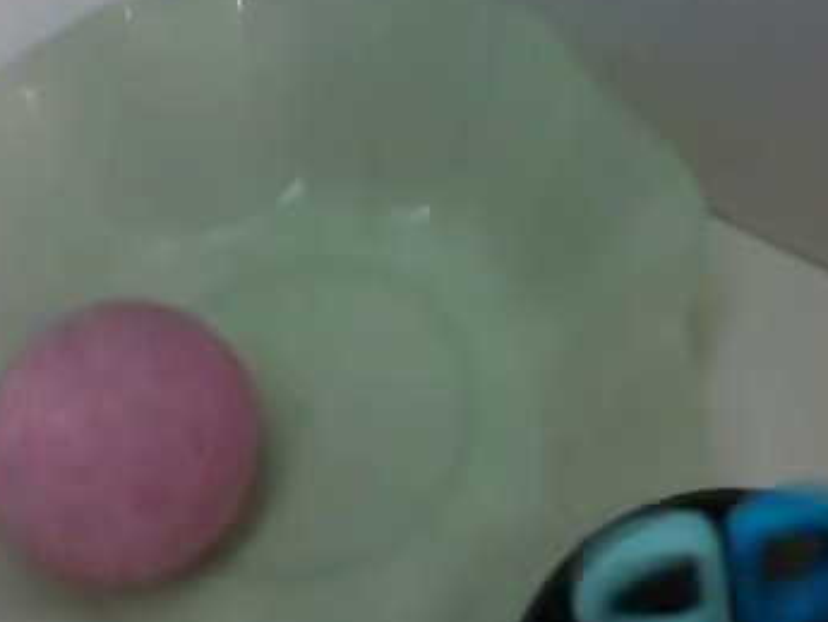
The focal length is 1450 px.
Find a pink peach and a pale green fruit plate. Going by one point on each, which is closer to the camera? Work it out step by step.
Pink peach: at (118, 440), depth ≈ 32.5 cm
Pale green fruit plate: at (534, 138), depth ≈ 37.9 cm
Comparison: 32.5 < 37.9
Closer: pink peach
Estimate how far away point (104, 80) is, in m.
0.394
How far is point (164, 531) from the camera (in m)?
0.333
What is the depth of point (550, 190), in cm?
37.9
